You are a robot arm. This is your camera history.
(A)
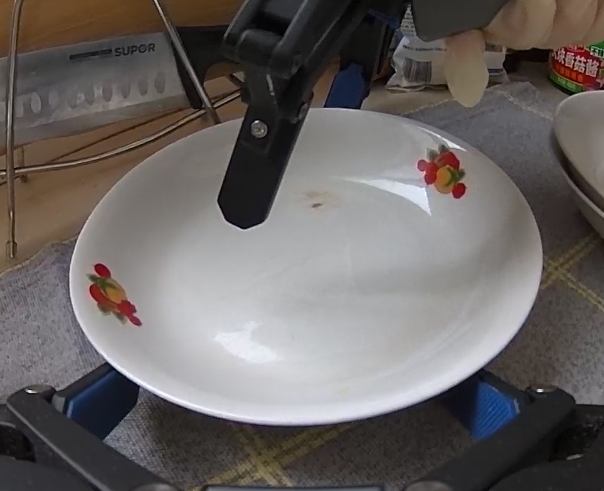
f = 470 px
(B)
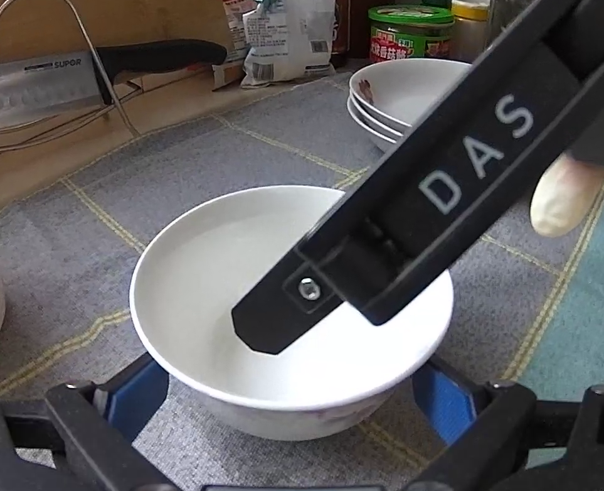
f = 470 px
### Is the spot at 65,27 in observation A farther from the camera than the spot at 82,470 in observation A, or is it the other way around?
The spot at 65,27 in observation A.

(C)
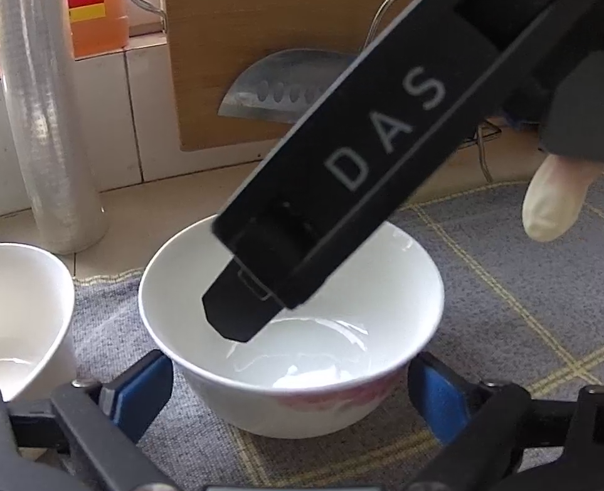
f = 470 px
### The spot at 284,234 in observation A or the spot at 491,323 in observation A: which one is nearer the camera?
Pretty sure it's the spot at 491,323 in observation A.

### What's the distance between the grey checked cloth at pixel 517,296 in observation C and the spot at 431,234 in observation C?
About 2.8 inches.

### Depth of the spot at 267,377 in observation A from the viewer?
Around 5.7 inches.

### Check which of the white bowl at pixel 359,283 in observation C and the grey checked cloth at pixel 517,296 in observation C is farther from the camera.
The grey checked cloth is the more distant one.

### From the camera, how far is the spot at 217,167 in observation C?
I'd estimate 14.7 inches.

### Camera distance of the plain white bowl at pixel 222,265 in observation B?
7.2 inches, roughly.

